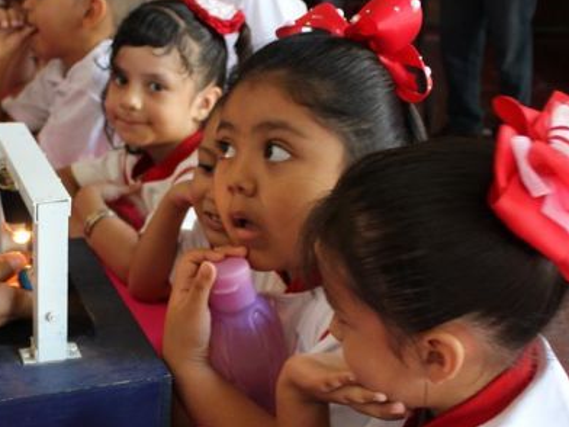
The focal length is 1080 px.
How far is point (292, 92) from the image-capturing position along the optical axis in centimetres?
135

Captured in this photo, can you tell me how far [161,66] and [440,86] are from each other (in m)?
3.55

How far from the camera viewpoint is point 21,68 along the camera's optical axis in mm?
2574

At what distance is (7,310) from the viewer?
4.00ft

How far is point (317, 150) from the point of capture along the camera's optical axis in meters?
1.34

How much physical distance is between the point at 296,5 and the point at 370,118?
66.5 inches

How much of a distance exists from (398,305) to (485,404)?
0.41 feet

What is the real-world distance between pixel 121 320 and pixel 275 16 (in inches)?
71.7

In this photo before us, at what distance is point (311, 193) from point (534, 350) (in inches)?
16.0

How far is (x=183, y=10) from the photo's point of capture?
195cm

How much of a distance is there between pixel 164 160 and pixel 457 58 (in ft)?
9.67

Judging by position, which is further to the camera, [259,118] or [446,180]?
[259,118]

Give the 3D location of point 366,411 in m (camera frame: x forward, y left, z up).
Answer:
(1.10, -0.08, -0.20)

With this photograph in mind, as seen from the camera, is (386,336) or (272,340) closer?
(386,336)

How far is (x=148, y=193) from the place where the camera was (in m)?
1.90

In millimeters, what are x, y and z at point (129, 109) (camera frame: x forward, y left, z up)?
(1884, 271, 181)

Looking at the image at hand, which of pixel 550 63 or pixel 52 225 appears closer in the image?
pixel 52 225

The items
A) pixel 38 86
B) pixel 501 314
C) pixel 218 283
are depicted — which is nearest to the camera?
pixel 501 314

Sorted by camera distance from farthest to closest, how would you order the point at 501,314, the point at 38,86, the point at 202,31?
the point at 38,86, the point at 202,31, the point at 501,314

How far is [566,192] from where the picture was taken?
0.90 meters

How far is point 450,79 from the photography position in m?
4.73

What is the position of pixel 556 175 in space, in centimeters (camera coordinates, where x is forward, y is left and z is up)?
(89, -22, 3)

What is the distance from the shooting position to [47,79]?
2404mm
